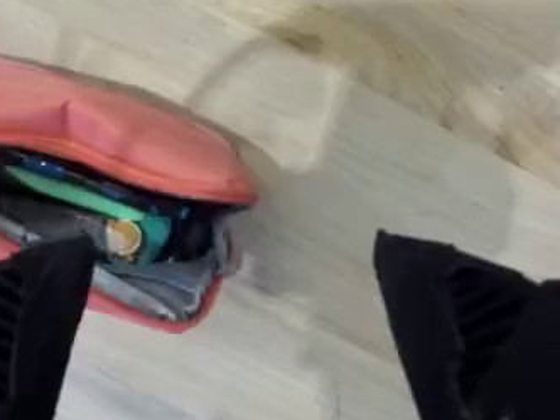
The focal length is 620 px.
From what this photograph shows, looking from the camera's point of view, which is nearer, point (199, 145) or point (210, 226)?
point (199, 145)

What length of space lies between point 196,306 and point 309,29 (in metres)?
0.160

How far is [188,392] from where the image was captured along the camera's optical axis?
389 millimetres

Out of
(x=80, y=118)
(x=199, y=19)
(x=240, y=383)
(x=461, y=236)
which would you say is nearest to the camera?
(x=80, y=118)

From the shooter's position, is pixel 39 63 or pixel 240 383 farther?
pixel 240 383

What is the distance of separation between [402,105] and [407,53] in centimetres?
2.8

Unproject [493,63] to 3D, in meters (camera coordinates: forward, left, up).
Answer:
(0.339, -0.113, 0.079)

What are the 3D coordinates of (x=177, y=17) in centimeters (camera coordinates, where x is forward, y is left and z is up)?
(33.5, 5.6, 10.6)

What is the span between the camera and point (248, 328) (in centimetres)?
37.8

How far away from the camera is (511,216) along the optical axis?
359 millimetres

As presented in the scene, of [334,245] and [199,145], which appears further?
[334,245]

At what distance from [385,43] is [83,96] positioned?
0.536 feet

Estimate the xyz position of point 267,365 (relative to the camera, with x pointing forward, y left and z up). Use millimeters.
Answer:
(384, 8, -96)

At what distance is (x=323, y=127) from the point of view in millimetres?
348

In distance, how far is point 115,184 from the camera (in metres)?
0.325

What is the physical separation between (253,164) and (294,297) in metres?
0.084

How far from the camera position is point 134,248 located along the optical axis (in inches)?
12.97

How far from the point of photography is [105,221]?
33.0 centimetres

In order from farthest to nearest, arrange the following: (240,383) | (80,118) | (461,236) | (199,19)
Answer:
1. (240,383)
2. (461,236)
3. (199,19)
4. (80,118)

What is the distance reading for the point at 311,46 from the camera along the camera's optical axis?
1.109 feet

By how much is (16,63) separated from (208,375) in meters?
0.216

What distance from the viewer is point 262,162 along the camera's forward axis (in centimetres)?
35.3

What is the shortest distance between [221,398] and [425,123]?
208mm
